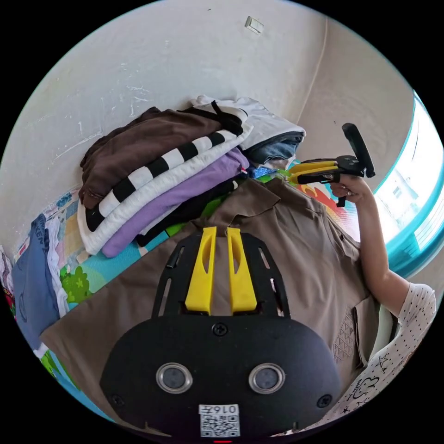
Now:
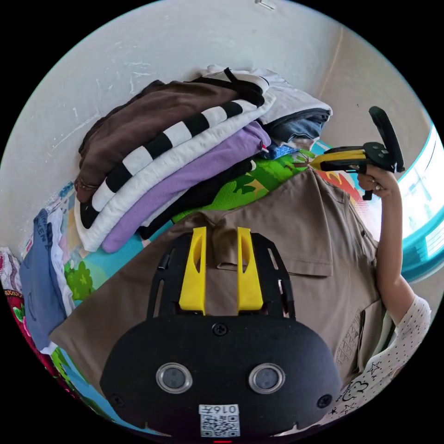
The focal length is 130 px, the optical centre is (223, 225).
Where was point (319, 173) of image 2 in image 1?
[297, 187]
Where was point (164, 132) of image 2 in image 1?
[163, 156]
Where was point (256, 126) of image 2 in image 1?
[236, 152]
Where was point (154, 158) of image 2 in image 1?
[154, 177]
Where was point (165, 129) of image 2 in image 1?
[163, 154]
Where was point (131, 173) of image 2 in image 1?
[135, 187]
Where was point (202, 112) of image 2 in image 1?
[193, 141]
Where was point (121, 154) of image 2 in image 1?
[126, 171]
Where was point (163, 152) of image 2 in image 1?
[161, 172]
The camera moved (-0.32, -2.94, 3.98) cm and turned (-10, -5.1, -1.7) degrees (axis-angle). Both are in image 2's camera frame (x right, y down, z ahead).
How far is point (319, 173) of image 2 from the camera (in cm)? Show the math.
Match in image 1: (297, 187)
Lens distortion: too large to triangulate
Estimated depth ≈ 34.6 cm
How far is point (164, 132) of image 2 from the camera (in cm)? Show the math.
Match in image 1: (163, 156)
Lens distortion: too large to triangulate
Estimated depth ≈ 15.4 cm
